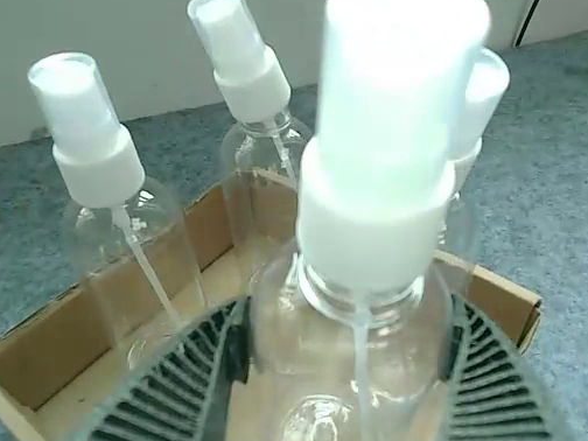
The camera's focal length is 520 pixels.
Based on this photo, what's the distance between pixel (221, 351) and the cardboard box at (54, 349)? ~5.8 inches
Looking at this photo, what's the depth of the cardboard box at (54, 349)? The depth is 8.6 inches.
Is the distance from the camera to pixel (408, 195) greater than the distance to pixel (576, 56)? No
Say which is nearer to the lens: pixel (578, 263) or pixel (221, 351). Pixel (221, 351).
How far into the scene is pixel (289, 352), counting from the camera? About 4.0 inches.
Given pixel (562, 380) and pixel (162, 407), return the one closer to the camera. pixel (162, 407)
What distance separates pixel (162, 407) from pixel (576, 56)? About 17.9 inches, straight-line.
